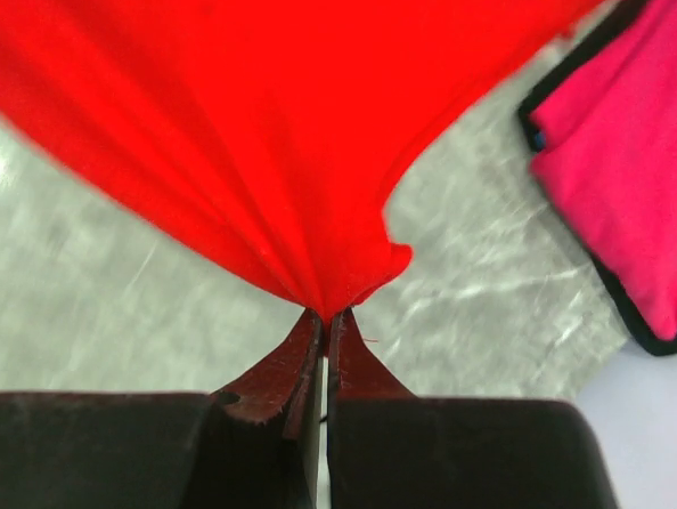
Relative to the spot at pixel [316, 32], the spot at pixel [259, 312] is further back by 42 millimetres.
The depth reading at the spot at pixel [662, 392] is 380 millimetres.
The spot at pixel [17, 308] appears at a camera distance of 240 millimetres.
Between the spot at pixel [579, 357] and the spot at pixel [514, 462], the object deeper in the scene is the spot at pixel [579, 357].
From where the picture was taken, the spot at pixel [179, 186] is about 225 millimetres away.
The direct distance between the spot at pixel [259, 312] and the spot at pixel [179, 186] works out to 94 millimetres.
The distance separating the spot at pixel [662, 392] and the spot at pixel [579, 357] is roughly 82 millimetres.
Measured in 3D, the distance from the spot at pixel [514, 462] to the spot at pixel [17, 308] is 279 millimetres.
